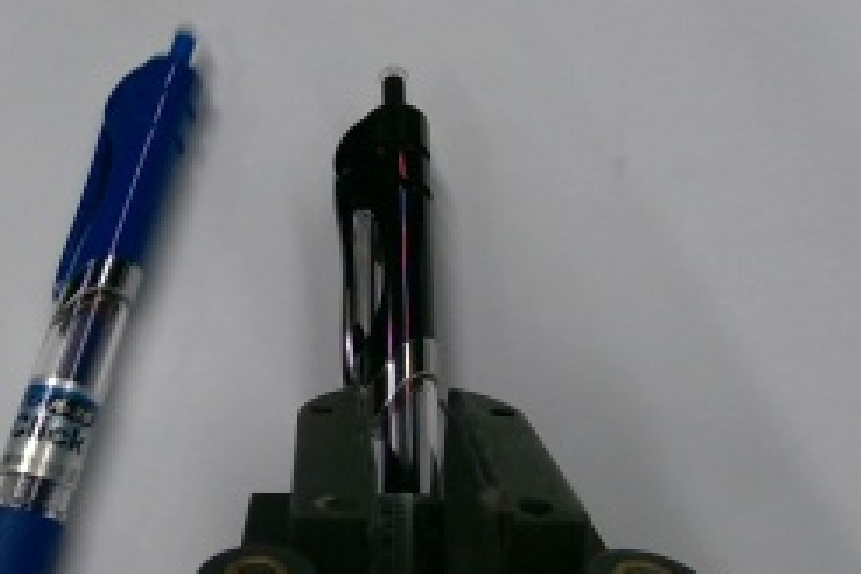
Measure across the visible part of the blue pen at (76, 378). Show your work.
Physical size ≈ 1.1 cm
Endpoints: (35, 365), (105, 387)
Apparent size = sqrt((105 - 35)^2 + (387 - 365)^2) = 73 px
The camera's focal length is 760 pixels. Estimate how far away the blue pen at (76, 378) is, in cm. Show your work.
Distance from the camera = focal length * physical size / apparent size = 760 * 1.1 / 73 = 11.5 cm
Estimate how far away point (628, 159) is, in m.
0.143
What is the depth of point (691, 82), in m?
0.149
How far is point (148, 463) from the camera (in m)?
0.123
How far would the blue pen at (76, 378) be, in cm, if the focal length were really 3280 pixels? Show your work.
Distance from the camera = focal length * physical size / apparent size = 3280 * 1.1 / 73 = 49.4 cm
